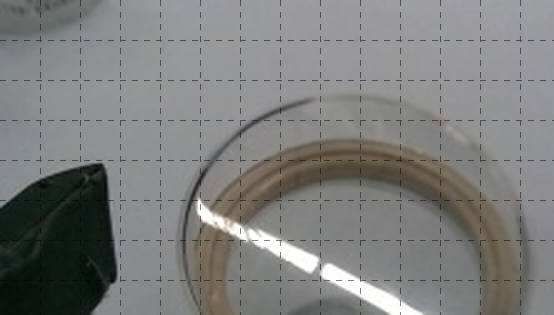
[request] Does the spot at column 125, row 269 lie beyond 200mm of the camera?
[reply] yep
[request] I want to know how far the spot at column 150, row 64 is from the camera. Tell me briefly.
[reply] 342mm.
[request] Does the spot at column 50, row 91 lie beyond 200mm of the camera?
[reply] yep
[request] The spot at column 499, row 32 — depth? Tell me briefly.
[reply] 335mm.
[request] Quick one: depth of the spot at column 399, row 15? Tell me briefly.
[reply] About 358mm from the camera.
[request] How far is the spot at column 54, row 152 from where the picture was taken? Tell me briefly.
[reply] 294mm or so.
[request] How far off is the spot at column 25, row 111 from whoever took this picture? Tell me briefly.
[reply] I'd say 322mm.
